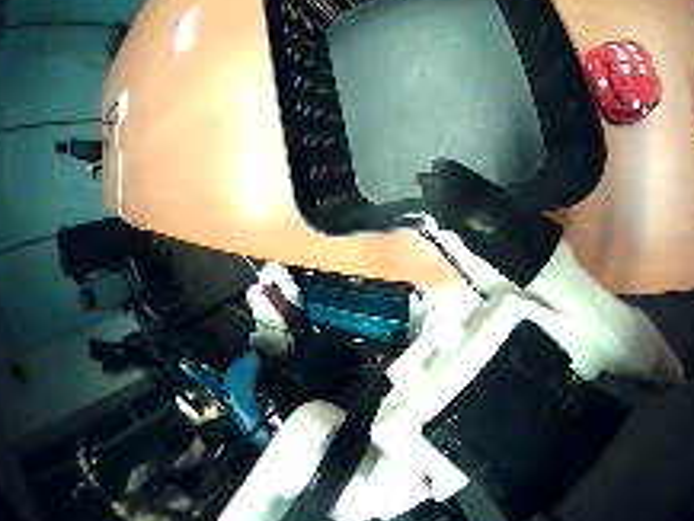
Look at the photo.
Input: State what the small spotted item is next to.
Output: The small spotted item is next to the black container.
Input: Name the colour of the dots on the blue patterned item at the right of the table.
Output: The item is red, with white dots.
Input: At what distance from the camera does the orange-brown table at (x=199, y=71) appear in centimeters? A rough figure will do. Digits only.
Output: 46
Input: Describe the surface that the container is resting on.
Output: It is resting on a smooth, shiny, orange-brown table.
